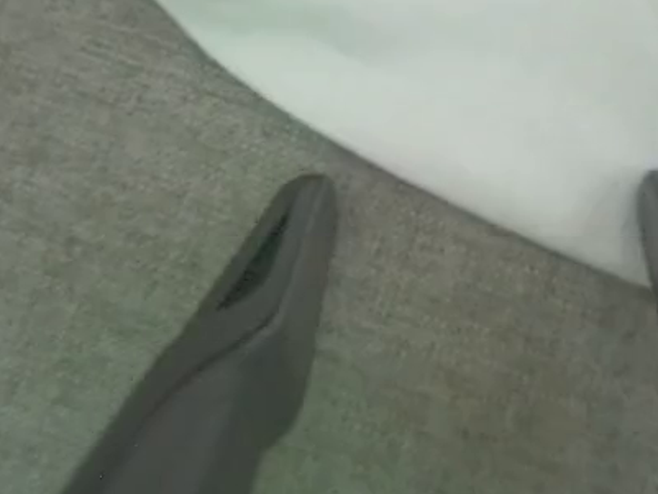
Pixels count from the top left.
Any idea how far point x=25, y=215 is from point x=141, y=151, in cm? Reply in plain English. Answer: Going straight from point x=25, y=215 to point x=141, y=151 covers 1.8 cm.
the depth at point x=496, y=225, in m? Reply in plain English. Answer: Point x=496, y=225 appears at a camera distance of 0.107 m.
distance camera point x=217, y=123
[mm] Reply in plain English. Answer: From where the picture was taken, point x=217, y=123 is about 112 mm away.
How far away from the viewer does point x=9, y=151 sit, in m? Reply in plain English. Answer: In this image, the depth of point x=9, y=151 is roughly 0.116 m.
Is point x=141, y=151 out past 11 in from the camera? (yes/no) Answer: no
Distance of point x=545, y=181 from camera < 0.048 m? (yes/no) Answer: no
